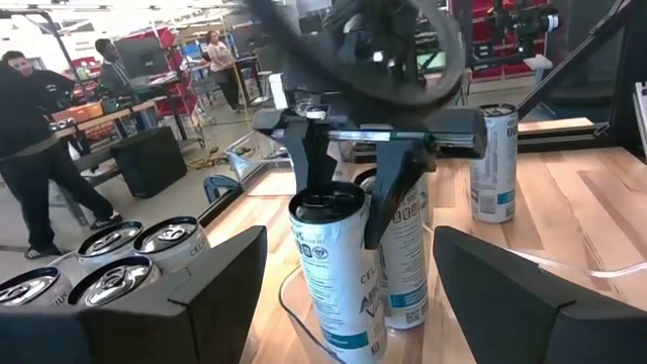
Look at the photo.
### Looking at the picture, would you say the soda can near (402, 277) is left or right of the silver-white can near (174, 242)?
right

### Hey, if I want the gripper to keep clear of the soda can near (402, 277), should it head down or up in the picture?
up

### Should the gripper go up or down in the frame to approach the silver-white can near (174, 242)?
down

